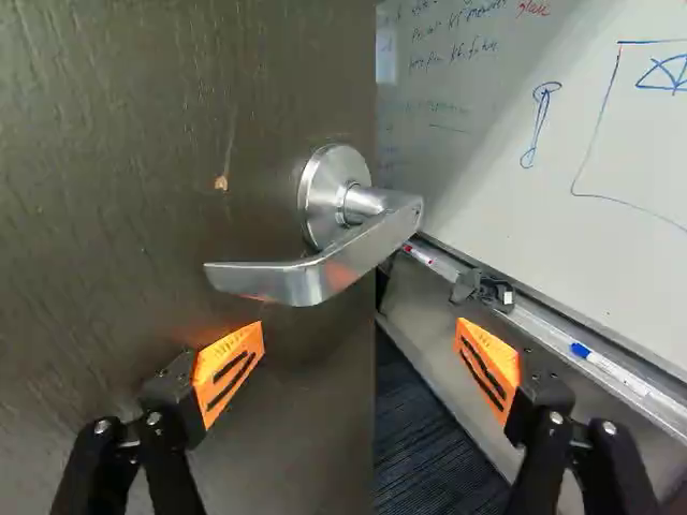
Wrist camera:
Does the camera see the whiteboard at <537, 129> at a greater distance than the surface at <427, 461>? No.
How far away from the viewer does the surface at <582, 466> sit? 4 inches.
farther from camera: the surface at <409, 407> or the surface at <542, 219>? The surface at <409, 407>.
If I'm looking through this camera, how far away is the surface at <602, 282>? 18 inches.
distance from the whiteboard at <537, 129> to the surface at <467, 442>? 40 inches.
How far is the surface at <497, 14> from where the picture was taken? 19 inches.
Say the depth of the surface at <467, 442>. 37 inches.
